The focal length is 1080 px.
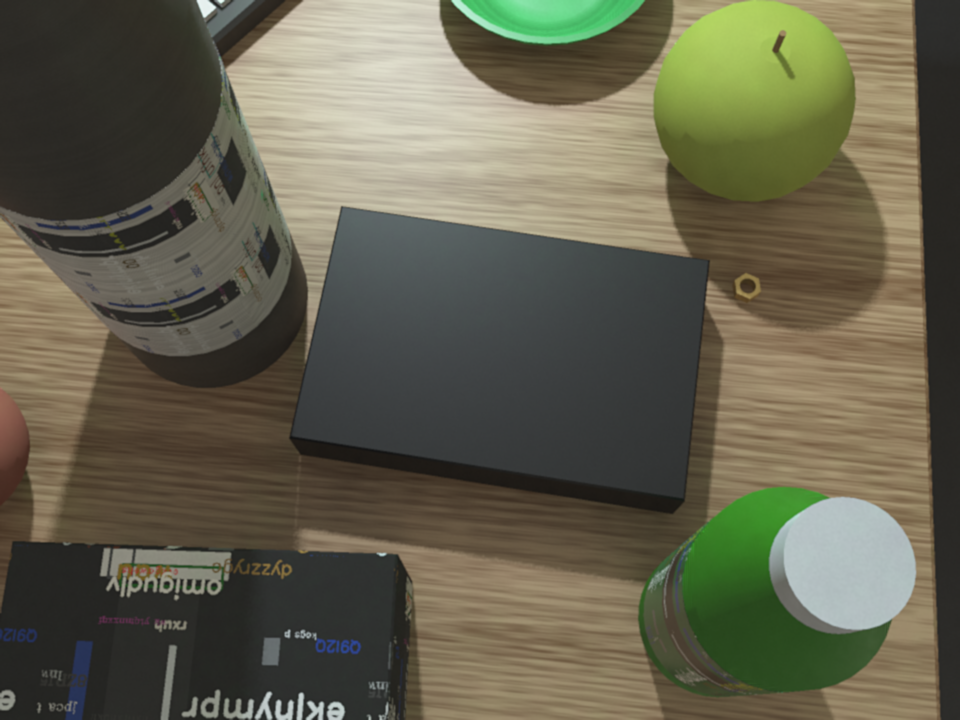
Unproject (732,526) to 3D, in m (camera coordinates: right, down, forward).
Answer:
(0.067, 0.044, 0.286)

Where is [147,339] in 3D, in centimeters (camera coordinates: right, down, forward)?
(-11.4, -0.7, 36.8)

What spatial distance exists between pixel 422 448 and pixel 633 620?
0.100 m

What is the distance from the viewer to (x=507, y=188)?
1.469 feet

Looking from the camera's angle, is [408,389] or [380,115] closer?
[408,389]

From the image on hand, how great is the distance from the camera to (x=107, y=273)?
0.312 m

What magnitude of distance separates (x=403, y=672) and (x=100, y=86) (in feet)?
0.711

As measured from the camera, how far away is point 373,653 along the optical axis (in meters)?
0.318

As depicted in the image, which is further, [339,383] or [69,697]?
[339,383]

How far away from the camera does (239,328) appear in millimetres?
378

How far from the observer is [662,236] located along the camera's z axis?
44.1 cm

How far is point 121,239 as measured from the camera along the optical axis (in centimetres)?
29.2

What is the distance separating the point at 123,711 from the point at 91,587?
3.8 centimetres

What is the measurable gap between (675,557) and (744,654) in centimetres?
6.0

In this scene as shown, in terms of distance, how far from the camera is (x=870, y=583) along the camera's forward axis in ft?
0.801

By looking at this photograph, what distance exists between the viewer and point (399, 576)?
336 mm

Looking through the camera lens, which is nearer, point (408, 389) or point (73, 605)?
point (73, 605)
